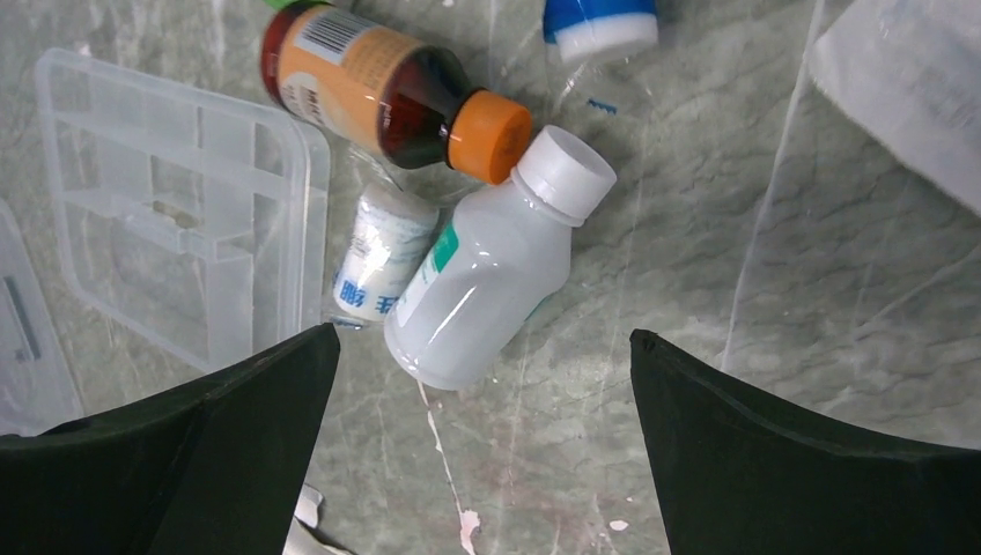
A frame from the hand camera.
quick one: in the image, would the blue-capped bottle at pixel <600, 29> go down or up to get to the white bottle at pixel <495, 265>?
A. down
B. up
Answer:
A
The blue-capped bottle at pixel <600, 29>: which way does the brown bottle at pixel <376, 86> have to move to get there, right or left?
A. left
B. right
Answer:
B
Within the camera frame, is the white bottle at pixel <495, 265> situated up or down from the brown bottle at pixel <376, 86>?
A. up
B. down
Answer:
B
